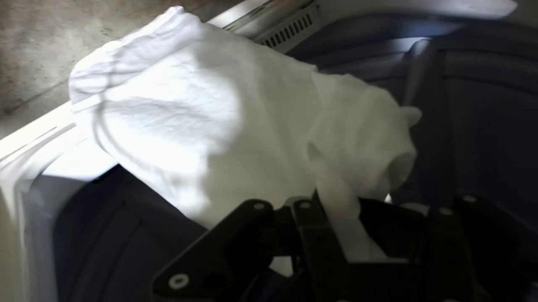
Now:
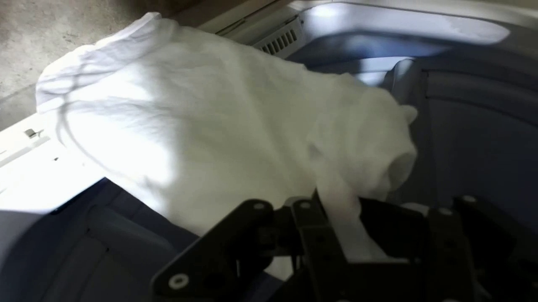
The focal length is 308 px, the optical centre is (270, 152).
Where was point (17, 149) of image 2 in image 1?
[65, 124]
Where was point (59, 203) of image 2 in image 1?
[100, 172]
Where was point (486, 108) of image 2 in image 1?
[505, 85]
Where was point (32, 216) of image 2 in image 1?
[78, 182]
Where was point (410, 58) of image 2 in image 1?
[426, 38]
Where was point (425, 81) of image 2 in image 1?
[443, 61]
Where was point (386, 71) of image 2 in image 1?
[404, 52]
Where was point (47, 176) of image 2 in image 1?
[90, 148]
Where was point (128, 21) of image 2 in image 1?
[158, 14]
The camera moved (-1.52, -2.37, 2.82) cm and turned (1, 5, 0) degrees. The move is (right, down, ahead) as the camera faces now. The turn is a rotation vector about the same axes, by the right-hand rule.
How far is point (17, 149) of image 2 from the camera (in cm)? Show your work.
In image 1: (65, 124)
Lens distortion: small
Corrected for the turn = (65, 124) rotated by (-1, -5, 0) degrees = (24, 128)
Shift in y = 128 - 149 = -21 px
Pixels from centre = 128 - 152 = -24 px
Depth = (focal length * move down - pixels from centre * move ahead) / shift = (308 * (-2.37) - (-24) * 2.82) / (-21) = (-729.96 - (-67.68)) / (-21) = -662.28 / (-21) = 31.5 cm
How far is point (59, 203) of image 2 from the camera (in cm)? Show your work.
In image 1: (100, 172)
Lens distortion: small
Corrected for the turn = (100, 172) rotated by (-1, -5, 0) degrees = (63, 179)
Shift in y = 179 - 203 = -24 px
Pixels from centre = 179 - 152 = 27 px
Depth = (focal length * move down - pixels from centre * move ahead) / shift = (308 * (-2.37) - 27 * 2.82) / (-24) = (-729.96 - 76.14) / (-24) = -806.1 / (-24) = 33.6 cm
